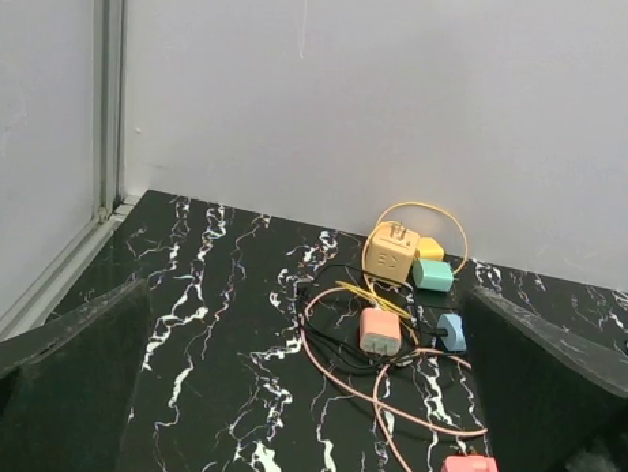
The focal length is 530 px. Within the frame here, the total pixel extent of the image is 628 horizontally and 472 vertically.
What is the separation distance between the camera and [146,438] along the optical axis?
0.432 metres

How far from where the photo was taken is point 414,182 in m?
0.743

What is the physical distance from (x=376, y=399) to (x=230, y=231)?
1.050 ft

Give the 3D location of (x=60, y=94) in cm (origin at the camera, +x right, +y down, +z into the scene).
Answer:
(-28.2, -15.7, 58.7)

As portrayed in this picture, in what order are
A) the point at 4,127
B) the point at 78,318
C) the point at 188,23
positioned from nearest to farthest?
the point at 78,318, the point at 4,127, the point at 188,23

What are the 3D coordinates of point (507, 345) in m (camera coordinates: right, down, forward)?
(0.044, 0.025, 0.122)

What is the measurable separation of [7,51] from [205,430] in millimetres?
380

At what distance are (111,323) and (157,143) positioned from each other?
0.662 meters

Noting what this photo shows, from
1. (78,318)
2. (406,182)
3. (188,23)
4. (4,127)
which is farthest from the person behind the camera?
(406,182)

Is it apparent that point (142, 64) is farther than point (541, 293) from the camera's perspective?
No

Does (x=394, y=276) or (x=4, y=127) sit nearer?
(x=4, y=127)

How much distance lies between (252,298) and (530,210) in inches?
16.43

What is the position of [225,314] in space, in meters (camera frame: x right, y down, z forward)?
(-0.097, 0.086, 0.581)

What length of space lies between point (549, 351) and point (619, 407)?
0.074 ft

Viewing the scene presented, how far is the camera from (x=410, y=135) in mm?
709

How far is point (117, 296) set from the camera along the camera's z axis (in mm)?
132

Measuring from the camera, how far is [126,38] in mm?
669

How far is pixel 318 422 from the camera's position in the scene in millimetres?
483

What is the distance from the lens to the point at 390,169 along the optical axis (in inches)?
29.02

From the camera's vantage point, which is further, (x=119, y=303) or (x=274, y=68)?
(x=274, y=68)

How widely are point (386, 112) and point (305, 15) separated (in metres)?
0.158

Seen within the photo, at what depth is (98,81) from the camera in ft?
2.193

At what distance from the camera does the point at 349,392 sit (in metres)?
0.521
